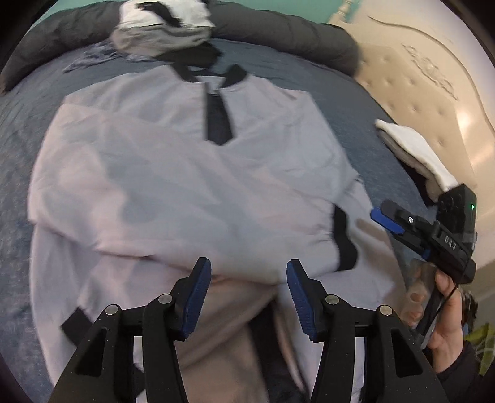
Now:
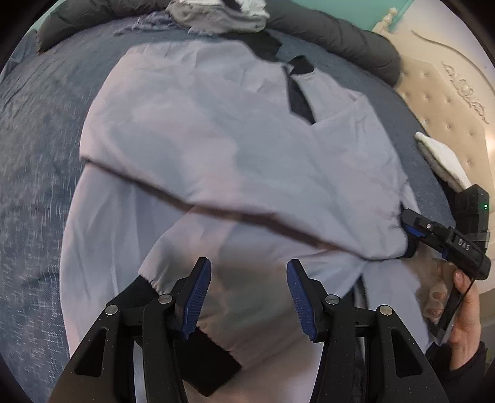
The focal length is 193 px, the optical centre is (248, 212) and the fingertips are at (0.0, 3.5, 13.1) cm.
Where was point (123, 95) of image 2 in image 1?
[53, 157]
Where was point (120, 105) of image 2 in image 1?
[51, 169]
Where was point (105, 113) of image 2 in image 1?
[41, 178]
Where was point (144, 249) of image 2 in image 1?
[81, 284]
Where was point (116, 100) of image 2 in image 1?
[48, 163]
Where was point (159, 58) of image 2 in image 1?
[84, 107]
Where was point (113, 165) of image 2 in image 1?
[48, 226]
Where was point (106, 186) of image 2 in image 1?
[49, 240]
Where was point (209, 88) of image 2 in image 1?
[121, 132]
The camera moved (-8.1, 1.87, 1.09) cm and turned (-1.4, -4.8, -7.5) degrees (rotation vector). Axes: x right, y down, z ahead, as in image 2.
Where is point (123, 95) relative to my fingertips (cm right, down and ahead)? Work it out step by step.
In image 1: (53, 157)
Lens distortion: too large to triangulate
Depth by eye ≈ 13.6 cm
Right of the camera ≈ -12.5 cm
Down from the camera ≈ -11.7 cm
Offset = (right, down, depth) - fingertips = (-12.5, -11.7, 13.6) - (0.0, 3.5, 13.1) = (-12.5, -15.2, 0.5) cm
Would closing now pinch that exact spot? no
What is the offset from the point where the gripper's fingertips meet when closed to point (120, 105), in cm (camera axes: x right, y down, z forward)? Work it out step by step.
In image 1: (51, 169)
Lens distortion: too large to triangulate
Depth by eye ≈ 13.3 cm
Right of the camera ≈ -12.3 cm
Down from the camera ≈ -10.2 cm
Offset = (right, down, depth) - fingertips = (-12.3, -10.2, 13.3) - (0.0, 3.5, 13.1) = (-12.3, -13.7, 0.2) cm
Would closing now pinch that exact spot? no
